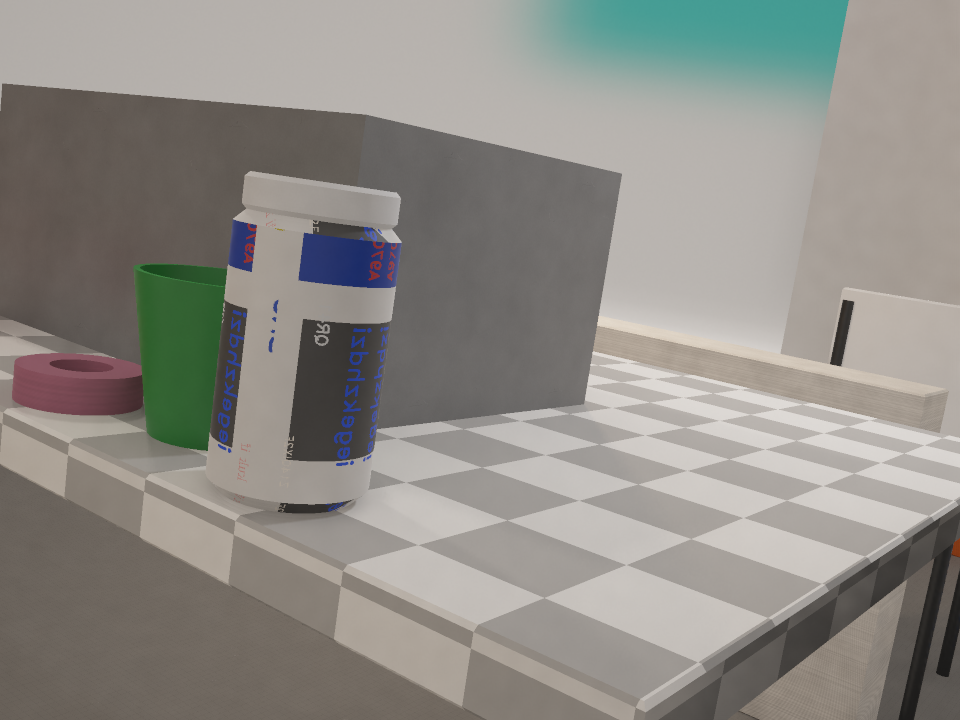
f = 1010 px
which is deeper the jar at 303,343 or pixel 565,285
Pixel 565,285.
Who is nearer to the camera, pixel 205,677 or pixel 537,296?
Pixel 537,296.
What's the depth to pixel 314,375?
39.3 centimetres.
So how far away from us is pixel 234,426 in this picture?
40.1 centimetres.
distance the jar at 303,343 and pixel 314,375
1.3 centimetres.
Which is closer to where the photo was taken from, pixel 285,259 or pixel 714,372?
Pixel 285,259.
